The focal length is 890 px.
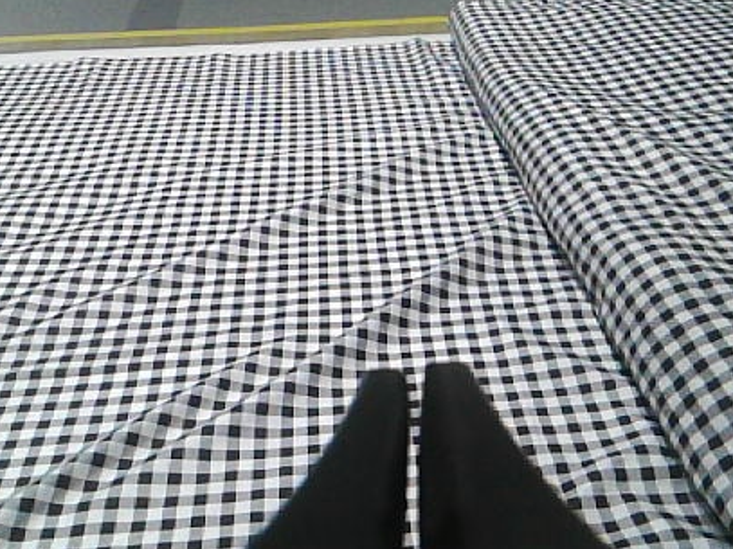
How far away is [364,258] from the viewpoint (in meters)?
0.92

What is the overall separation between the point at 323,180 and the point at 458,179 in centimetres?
16.3

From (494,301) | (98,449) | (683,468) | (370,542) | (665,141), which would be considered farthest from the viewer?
(665,141)

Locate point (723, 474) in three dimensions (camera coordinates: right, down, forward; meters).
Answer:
(0.240, 0.134, 0.598)

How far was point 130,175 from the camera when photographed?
3.604ft

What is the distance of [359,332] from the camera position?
812 mm

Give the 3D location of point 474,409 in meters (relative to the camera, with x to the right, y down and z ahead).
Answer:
(0.013, 0.016, 0.105)

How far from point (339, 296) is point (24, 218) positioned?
402 mm

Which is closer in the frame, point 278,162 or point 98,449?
point 98,449

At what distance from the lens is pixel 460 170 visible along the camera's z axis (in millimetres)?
1060

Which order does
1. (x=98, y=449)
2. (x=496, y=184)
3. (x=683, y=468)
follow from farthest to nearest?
(x=496, y=184), (x=98, y=449), (x=683, y=468)

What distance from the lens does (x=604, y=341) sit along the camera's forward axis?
2.593 feet

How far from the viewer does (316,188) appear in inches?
41.32

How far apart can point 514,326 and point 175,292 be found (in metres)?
0.33

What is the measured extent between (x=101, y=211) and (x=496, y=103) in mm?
494

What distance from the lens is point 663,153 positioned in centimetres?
90.2

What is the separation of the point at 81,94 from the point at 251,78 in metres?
0.25

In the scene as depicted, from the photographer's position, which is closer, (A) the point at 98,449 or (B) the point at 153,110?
(A) the point at 98,449

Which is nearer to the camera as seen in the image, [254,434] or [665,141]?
[254,434]

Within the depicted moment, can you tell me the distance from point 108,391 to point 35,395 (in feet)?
0.20

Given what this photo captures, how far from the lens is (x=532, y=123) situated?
1.01 metres

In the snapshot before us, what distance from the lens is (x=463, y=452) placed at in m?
0.09

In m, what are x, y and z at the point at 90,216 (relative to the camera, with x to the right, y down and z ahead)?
(-0.311, -0.066, 1.024)
